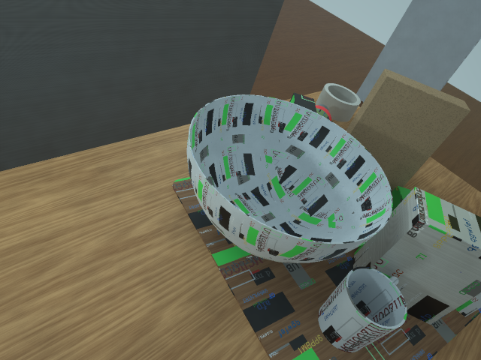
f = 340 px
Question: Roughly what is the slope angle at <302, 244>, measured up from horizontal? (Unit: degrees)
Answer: Approximately 85 deg

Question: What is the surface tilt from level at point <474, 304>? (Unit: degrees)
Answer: Approximately 90 deg

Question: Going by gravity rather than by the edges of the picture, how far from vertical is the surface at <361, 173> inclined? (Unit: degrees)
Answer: Approximately 14 deg

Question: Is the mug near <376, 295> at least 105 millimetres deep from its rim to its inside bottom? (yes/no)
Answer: No

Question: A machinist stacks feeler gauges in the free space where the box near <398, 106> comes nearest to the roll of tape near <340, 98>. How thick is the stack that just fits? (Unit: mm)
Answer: Approximately 186 millimetres

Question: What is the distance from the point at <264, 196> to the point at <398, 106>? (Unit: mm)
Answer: Approximately 257 millimetres

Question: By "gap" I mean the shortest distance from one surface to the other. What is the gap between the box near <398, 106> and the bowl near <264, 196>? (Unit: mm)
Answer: Approximately 92 millimetres

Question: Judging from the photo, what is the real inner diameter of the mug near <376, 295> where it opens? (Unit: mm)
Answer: Approximately 67 millimetres

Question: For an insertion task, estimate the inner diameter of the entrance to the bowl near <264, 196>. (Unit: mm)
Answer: Approximately 254 millimetres

